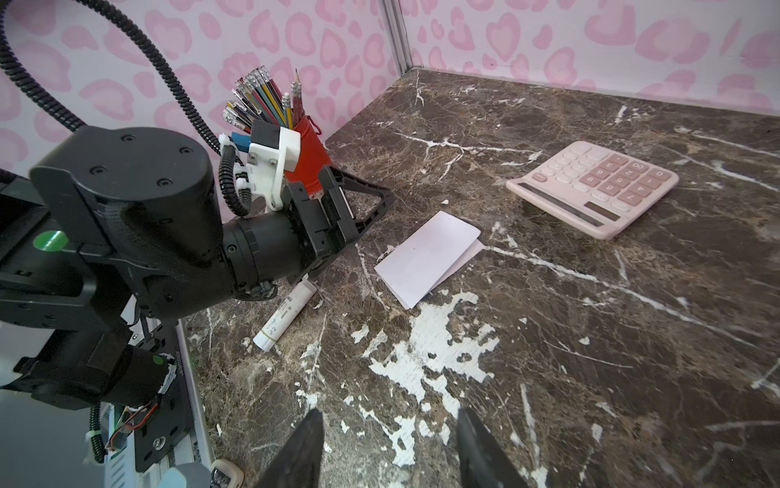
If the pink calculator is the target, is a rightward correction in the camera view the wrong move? no
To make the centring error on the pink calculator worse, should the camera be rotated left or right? left
